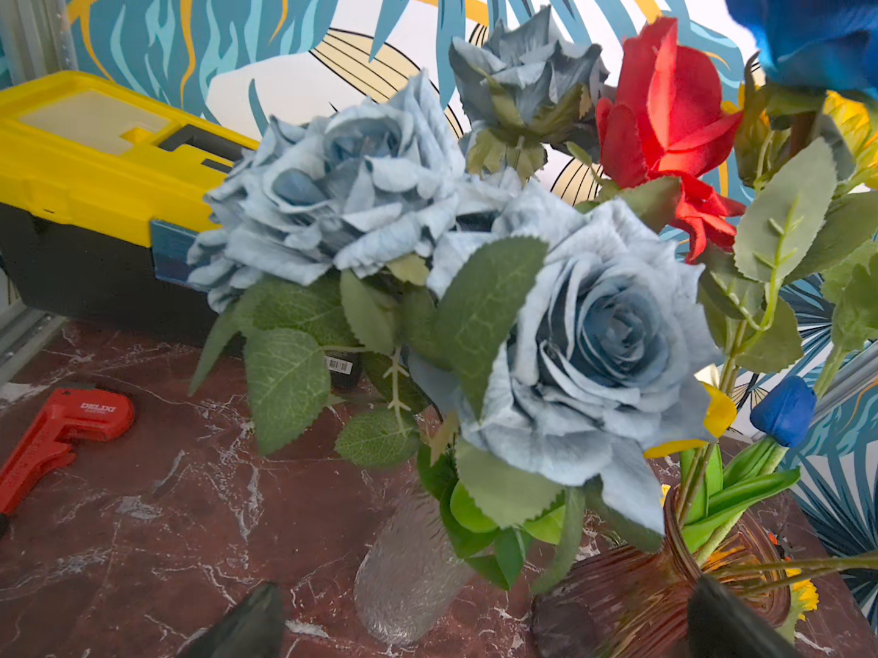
Input: What depth direction, closer to the camera or farther from it, takes the red wrench at column 53, row 435 to the red rose at column 667, row 105?
Output: Closer
Input: What horizontal direction, left or right, takes the red rose at column 667, row 105 to the red wrench at column 53, row 435 in this picture?
Output: Left
Input: Can you tell me whether the gripper should move up or down in the image to get away from the red rose at column 667, row 105?
Output: Down
Input: With respect to the image's vertical axis, is the red wrench at column 53, row 435 displaced down or up from the red rose at column 667, row 105?
Output: Down
